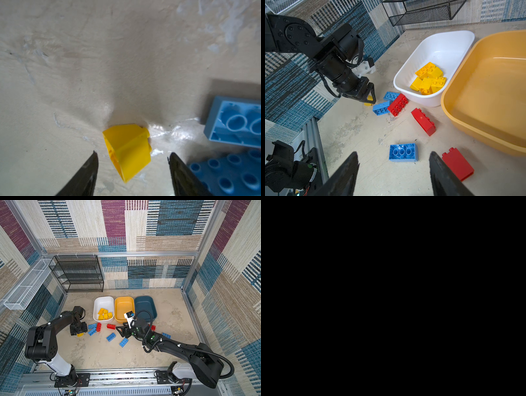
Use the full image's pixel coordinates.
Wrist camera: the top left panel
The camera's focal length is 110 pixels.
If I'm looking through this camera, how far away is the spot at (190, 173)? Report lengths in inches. 2.7 in.
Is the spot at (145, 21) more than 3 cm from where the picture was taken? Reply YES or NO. YES.
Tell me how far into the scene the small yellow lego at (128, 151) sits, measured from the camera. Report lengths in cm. 8.5 cm.
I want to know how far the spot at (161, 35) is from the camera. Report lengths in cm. 7.5 cm.
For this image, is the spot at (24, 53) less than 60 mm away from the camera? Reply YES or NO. NO.
